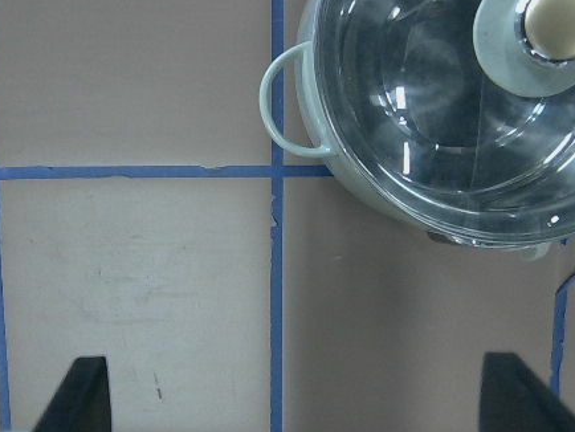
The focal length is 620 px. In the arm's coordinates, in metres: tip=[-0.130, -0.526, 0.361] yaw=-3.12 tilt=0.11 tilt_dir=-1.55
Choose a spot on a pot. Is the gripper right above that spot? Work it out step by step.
Pot: pixel (520, 129)
Spot straight below the gripper: (273, 223)
Error right in the image ≈ 0.180 m
Error up in the image ≈ 0.072 m
Image right, in the arm's axes = (cos(yaw), sin(yaw)) = (cos(-3.12), sin(-3.12)) = (-1.000, -0.022)
Image up, in the arm's axes = (-sin(yaw), cos(yaw)) = (0.022, -1.000)
Move = error right · image right + error up · image up = 0.180 · (-1.000, -0.022) + 0.072 · (0.022, -1.000) = (-0.178, -0.076) m
Target = tip + move = (-0.130, -0.526) + (-0.178, -0.076) = (-0.308, -0.602) m
Distance to move = √((-0.178)² + (-0.076)²) = 0.194 m
Lined up (within 0.02 m)? 0.194 ≥ 0.02, so no
